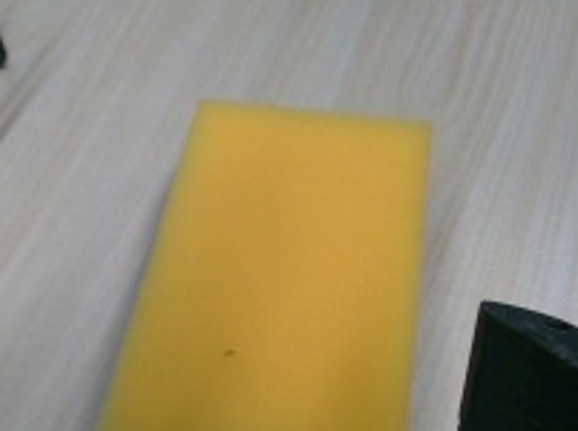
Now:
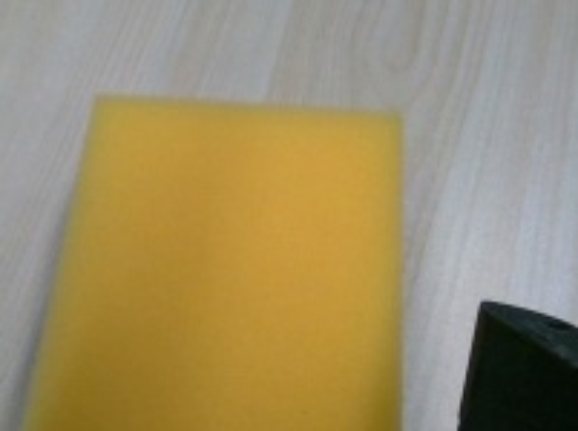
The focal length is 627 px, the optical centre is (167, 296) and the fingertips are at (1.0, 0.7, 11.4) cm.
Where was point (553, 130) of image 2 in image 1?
[563, 156]
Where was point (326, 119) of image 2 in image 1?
[374, 125]
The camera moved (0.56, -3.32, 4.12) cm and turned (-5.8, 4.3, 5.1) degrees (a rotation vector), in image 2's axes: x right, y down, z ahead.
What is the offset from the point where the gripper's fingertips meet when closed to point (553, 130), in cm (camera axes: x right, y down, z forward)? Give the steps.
Match in image 1: (563, 156)
Lens distortion: small
Without the rotation = (563, 156) rotated by (5.8, -4.3, -5.1) degrees = (494, 63)
Parallax in y = 63 − 130 = -67 px
Pixels from centre = 63 − 296 = -233 px
Depth = (focal length × move down − pixels from centre × move ahead) ÷ parallax = (627 × (-3.32) − (-233) × 4.12) ÷ (-67) = (-2081.64 − (-959.96)) ÷ (-67) = -1121.68 ÷ (-67) = 16.7 cm
Right of the camera = (x − centre x) × depth ÷ focal length = (553 − 167) × 16.7 ÷ 627 = 10.3 cm
Down from the camera = (y − centre y) × depth ÷ focal length = (130 − 296) × 16.7 ÷ 627 = -4.4 cm
Offset = (right, down, depth) − fingertips = (10.3, -4.4, 16.7) − (1.0, 0.7, 11.4) = (9.3, -5.1, 5.3) cm
Between the fingers? no
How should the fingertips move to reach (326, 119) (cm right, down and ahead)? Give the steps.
Match in image 1: (374, 125)
Lens distortion: small
Without the rotation = (374, 125) rotated by (5.8, -4.3, -5.1) degrees = (310, 43)
Parallax in y = 43 − 119 = -76 px
Pixels from centre = 43 − 296 = -253 px
Depth = (focal length × move down − pixels from centre × move ahead) ÷ parallax = (627 × (-3.32) − (-253) × 4.12) ÷ (-76) = (-2081.64 − (-1042.36)) ÷ (-76) = -1039.28 ÷ (-76) = 13.7 cm
Right of the camera = (x − centre x) × depth ÷ focal length = (326 − 167) × 13.7 ÷ 627 = 3.5 cm
Down from the camera = (y − centre y) × depth ÷ focal length = (119 − 296) × 13.7 ÷ 627 = -3.9 cm
Offset = (right, down, depth) − fingertips = (3.5, -3.9, 13.7) − (1.0, 0.7, 11.4) = (2.5, -4.6, 2.3) cm
Between the fingers? no
